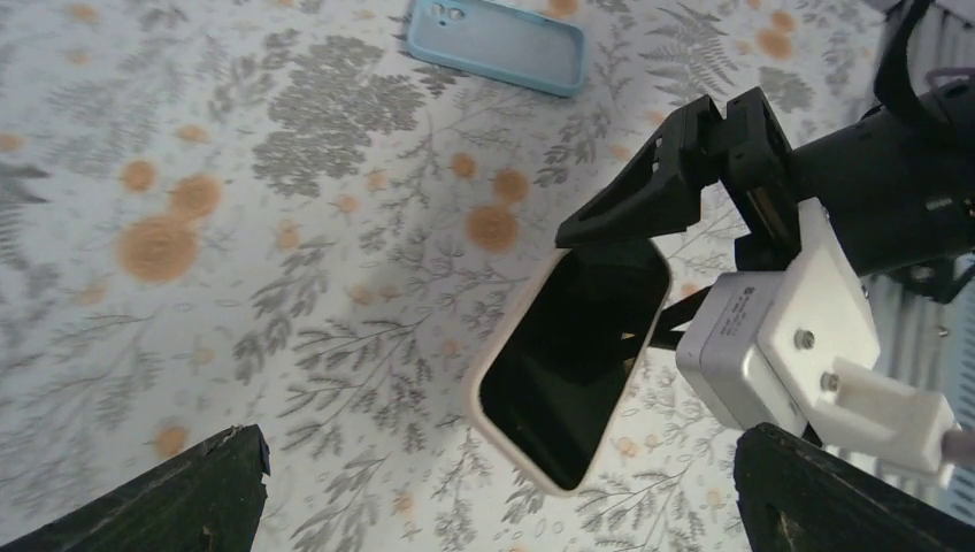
vector from the fingertips to the phone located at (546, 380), camera axes (x right, y down, z forward), in inches? Answer: (0.9, 0.5, 4.9)
